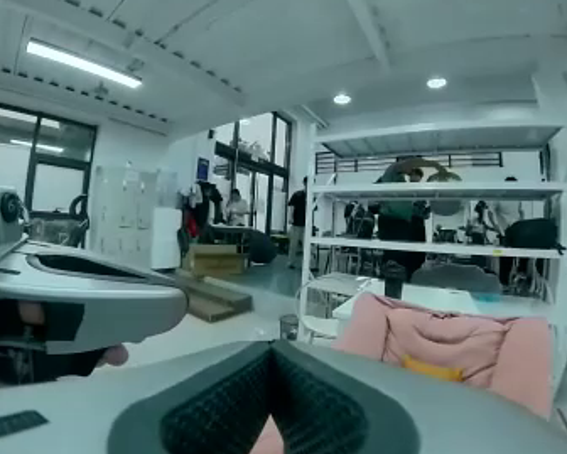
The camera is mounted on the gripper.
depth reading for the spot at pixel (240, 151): 18.0 ft
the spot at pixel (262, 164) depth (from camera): 18.8 ft
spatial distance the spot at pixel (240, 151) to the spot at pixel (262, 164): 1.9 ft
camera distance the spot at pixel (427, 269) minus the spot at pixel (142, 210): -5.7 ft
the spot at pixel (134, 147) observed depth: 13.0 ft
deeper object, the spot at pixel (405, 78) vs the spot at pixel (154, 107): The spot at pixel (154, 107)
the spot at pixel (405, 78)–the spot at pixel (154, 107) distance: 12.4 ft
